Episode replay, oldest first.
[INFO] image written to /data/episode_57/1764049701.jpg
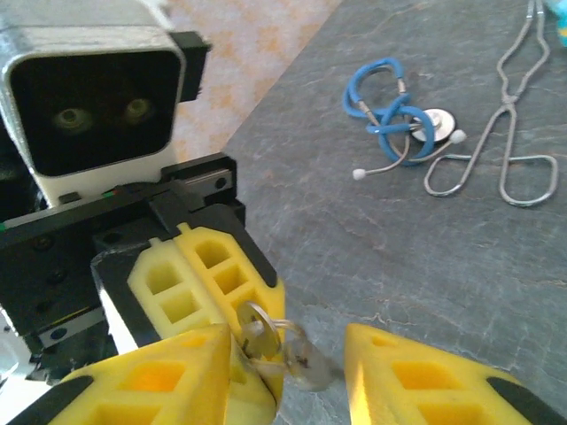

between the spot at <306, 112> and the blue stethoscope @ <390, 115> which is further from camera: The spot at <306, 112> is the farther one.
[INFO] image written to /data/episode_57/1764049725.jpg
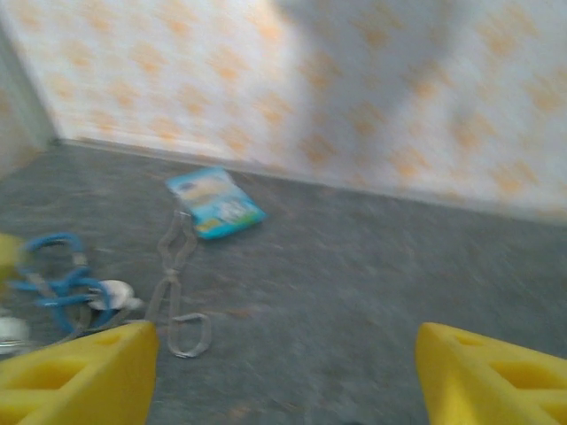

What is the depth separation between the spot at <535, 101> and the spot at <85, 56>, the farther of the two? 16.8 cm.
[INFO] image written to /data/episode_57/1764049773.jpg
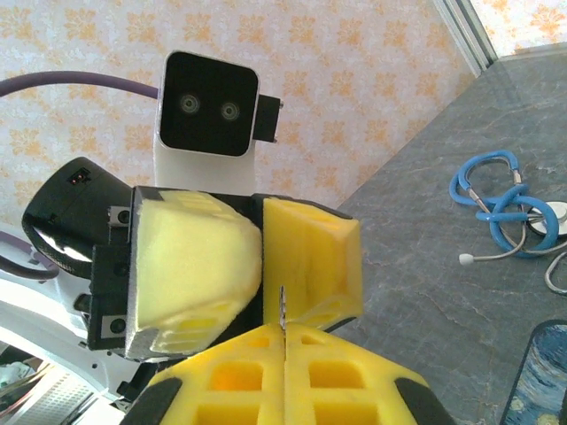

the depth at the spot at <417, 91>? 71.7 cm from the camera.
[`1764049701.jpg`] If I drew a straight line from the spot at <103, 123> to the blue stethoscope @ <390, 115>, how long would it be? Roughly 32.3 cm.
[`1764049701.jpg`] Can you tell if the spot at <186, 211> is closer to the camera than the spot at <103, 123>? no
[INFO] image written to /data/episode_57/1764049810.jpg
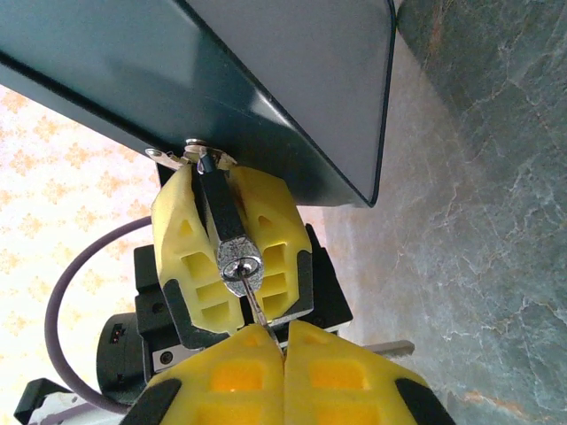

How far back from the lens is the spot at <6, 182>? The depth is 77.0 cm.
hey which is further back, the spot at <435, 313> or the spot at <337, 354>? Probably the spot at <435, 313>.
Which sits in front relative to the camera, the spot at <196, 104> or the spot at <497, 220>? I'd say the spot at <196, 104>.
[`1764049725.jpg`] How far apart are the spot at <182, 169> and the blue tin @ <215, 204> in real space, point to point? Approximately 14.1 cm.
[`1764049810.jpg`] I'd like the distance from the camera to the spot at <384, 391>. 6.0 cm, roughly.
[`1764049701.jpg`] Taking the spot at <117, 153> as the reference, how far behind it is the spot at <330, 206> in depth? The gap is 29.5 cm.
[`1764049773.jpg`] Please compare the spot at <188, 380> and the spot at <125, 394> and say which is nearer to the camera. The spot at <188, 380> is the nearer one.
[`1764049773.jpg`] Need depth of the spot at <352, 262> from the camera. I'd say 9.1 cm.
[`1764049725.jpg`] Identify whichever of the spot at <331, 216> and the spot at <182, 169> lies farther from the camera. My answer is the spot at <182, 169>.
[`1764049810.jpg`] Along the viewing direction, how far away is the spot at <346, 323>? The spot at <346, 323> sits about 16.0 cm away.
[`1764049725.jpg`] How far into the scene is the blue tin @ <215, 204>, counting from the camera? I'd say 49.3 cm.
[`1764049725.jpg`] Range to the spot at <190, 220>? The camera is 49.1 cm from the spot at <190, 220>.
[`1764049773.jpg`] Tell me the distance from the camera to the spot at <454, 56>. I'd say 71.1 cm.
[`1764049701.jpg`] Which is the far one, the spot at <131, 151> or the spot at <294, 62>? The spot at <294, 62> lies farther out.
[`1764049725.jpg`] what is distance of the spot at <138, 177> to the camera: About 58.2 cm.
